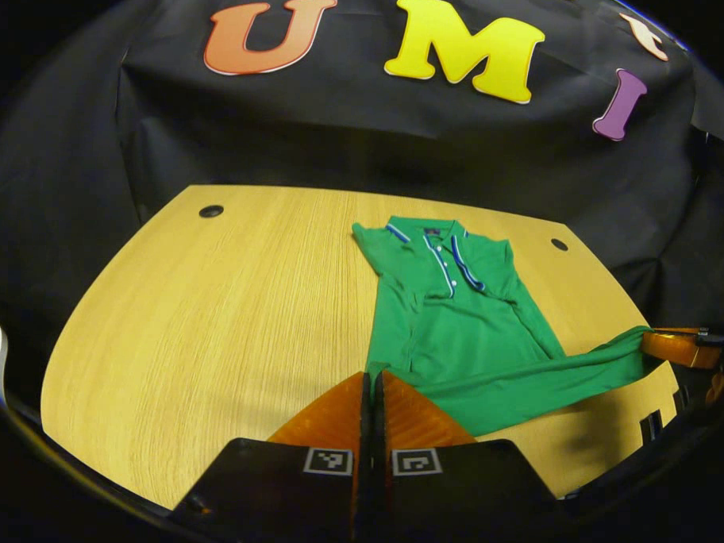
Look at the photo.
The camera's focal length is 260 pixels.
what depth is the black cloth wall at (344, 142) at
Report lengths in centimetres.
That's 43.8 cm.
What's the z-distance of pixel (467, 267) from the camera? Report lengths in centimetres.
It's about 37.2 cm away.
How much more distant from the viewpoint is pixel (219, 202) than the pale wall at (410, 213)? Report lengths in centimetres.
I'd need a view that shows the pale wall, and this one doesn't.
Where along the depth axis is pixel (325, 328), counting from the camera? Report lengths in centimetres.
That's 27.3 cm.
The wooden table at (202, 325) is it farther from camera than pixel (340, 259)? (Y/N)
N
